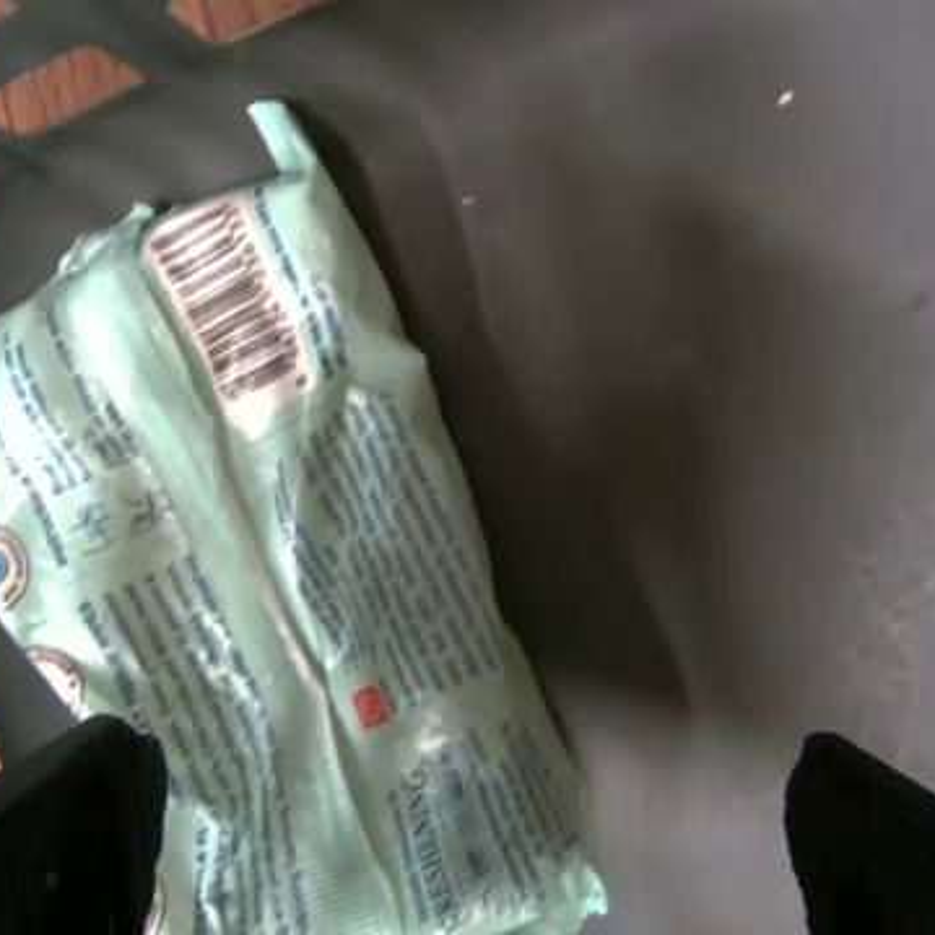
Q1. Because of the green packet seen at (170,453), which side of the frame is the risky lane, right or left?
A1. left

Q2. After a quarter turn to the left, which edge would the green packet seen at (170,453) be closer to, the bottom or top?
A2. bottom

